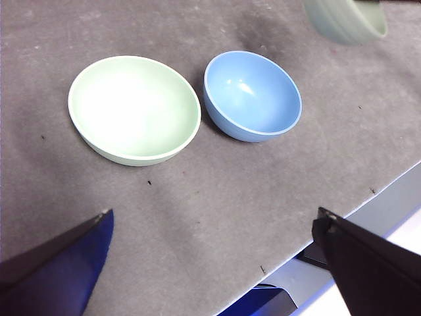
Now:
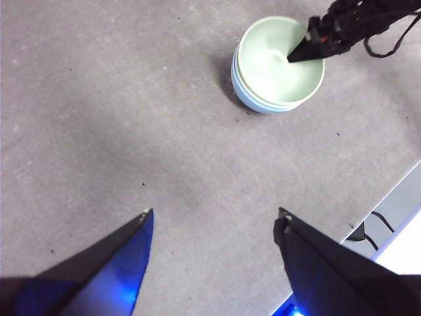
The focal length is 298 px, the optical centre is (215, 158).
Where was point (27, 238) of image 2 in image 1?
[16, 118]
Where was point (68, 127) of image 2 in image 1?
[87, 28]
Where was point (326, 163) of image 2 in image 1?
[348, 129]
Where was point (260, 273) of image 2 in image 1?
[278, 215]
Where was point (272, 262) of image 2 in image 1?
[291, 206]
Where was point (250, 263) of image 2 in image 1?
[267, 202]
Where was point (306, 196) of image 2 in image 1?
[328, 153]
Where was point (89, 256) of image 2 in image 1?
on the gripper
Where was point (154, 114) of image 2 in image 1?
[181, 42]
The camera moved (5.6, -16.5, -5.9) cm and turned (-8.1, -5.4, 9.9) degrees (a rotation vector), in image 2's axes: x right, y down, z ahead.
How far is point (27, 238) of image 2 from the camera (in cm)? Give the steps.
Match in image 1: (16, 118)
Lens distortion: small
With the camera's turn undone = (16, 118) rotated by (8.1, 5.4, -9.9) degrees = (43, 109)
Shift in y = 109 - 238 = -129 px
Pixels from centre = 109 - 158 = -49 px
Depth = (focal length · move down - pixels from centre · move ahead) / shift = (298 · (-16.5) - (-49) · (-5.9)) / (-129) = (-4917 - 289.1) / (-129) = -5206.1 / (-129) = 40.4 cm
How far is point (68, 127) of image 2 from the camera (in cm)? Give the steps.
Match in image 1: (87, 28)
Lens distortion: small
With the camera's turn undone = (87, 28) rotated by (8.1, 5.4, -9.9) degrees = (87, 4)
Shift in y = 4 - 127 = -123 px
Pixels from centre = 4 - 158 = -154 px
Depth = (focal length · move down - pixels from centre · move ahead) / shift = (298 · (-16.5) - (-154) · (-5.9)) / (-123) = (-4917 - 908.6) / (-123) = -5825.6 / (-123) = 47.4 cm
